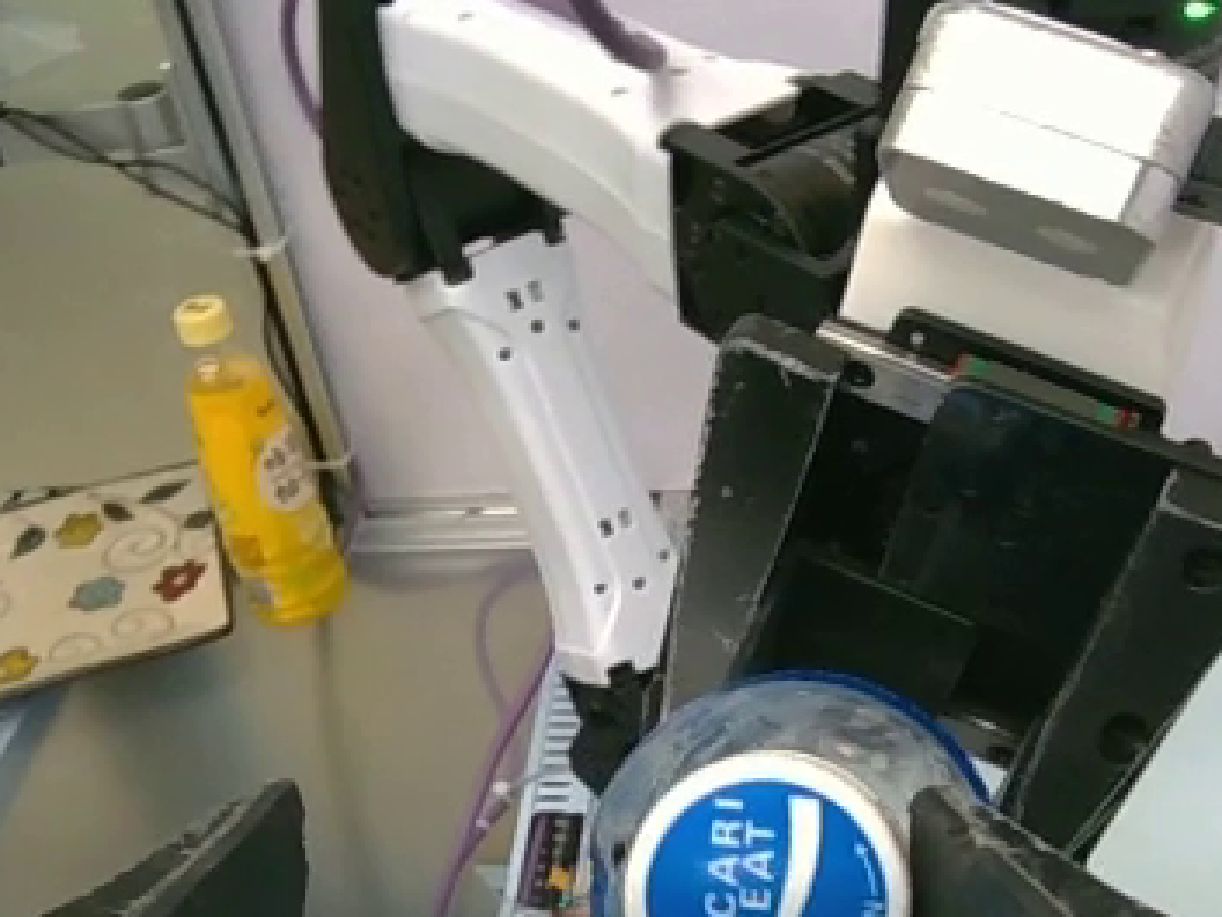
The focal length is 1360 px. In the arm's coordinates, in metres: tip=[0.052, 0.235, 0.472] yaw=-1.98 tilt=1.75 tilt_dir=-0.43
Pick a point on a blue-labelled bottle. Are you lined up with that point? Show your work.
Blue-labelled bottle: at (751, 828)
Where the gripper would land if lowered vertically: (607, 823)
Gap right in the image: about 0.015 m
Gap up in the image: about -0.005 m
Image right, in the arm's axes = (cos(yaw), sin(yaw)) = (cos(-1.98), sin(-1.98)) = (-0.398, -0.917)
Image up, in the arm's axes = (-sin(yaw), cos(yaw)) = (0.917, -0.398)
Move = gap right * image right + gap up * image up = 0.015 * (-0.398, -0.917) + (-0.005) * (0.917, -0.398) = (-0.011, -0.012) m
New position = tip + move = (0.052, 0.235) + (-0.011, -0.012) = (0.041, 0.223) m
Length of the move = sqrt((-0.011)^2 + (-0.012)^2) = 0.016 m
Lined up (within 0.02 m)? 0.016 < 0.02, so yes
